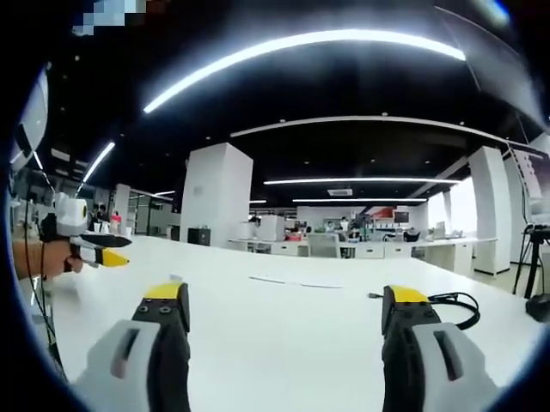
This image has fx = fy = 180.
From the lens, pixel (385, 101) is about 2037 millimeters away.
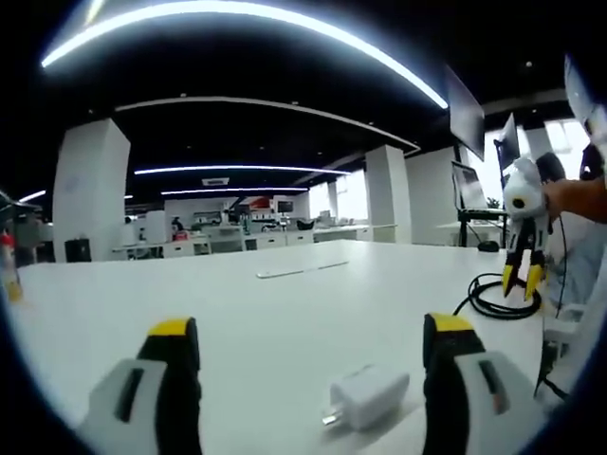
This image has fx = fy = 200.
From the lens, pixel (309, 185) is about 6166 millimeters away.
